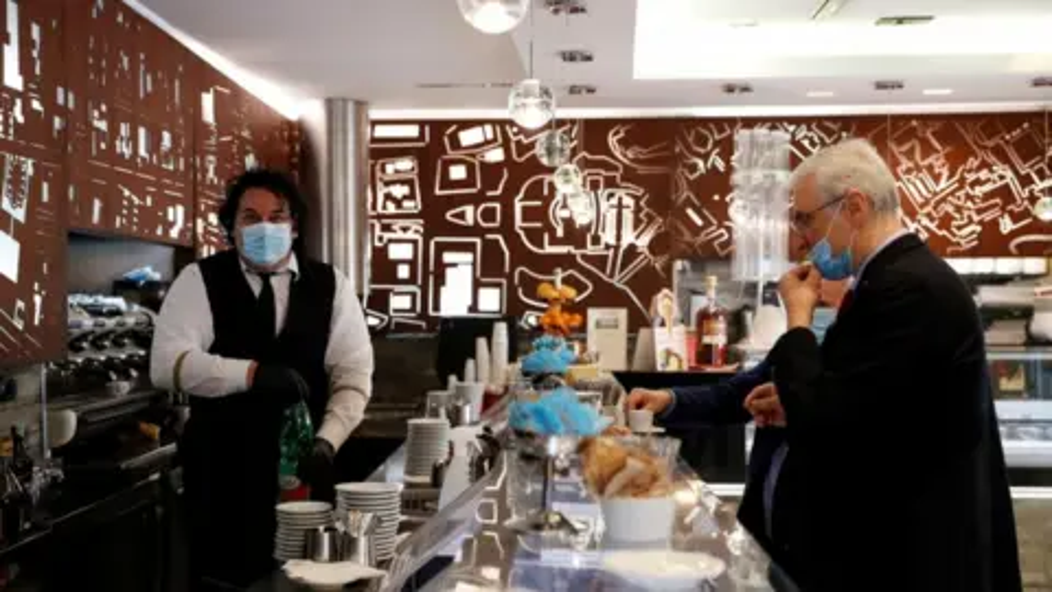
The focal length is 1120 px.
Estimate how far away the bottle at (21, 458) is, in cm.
407.8
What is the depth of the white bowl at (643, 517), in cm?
155.2
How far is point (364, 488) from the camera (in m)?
2.055
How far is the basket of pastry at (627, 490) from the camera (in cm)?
156.4
